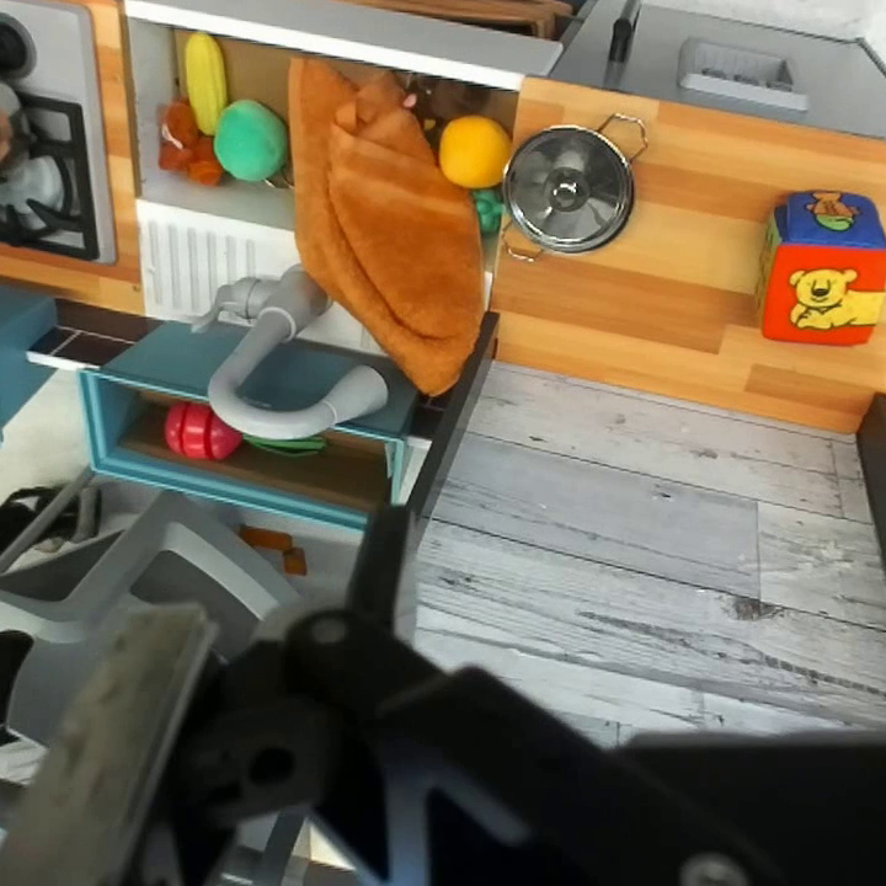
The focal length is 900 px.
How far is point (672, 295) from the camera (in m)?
0.77
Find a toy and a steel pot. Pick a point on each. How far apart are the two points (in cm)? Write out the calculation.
Toy: at (825, 250), depth ≈ 66.2 cm
Steel pot: at (567, 180), depth ≈ 69.2 cm
Offset across the image ≈ 19.6 cm
Depth offset = 69.2 - 66.2 = 3.0 cm
Distance = √(offset across the image² + depth offset²) = √(19.6² + 3.0²) = 19.8 cm
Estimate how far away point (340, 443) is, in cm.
94.4
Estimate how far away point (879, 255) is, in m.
0.66
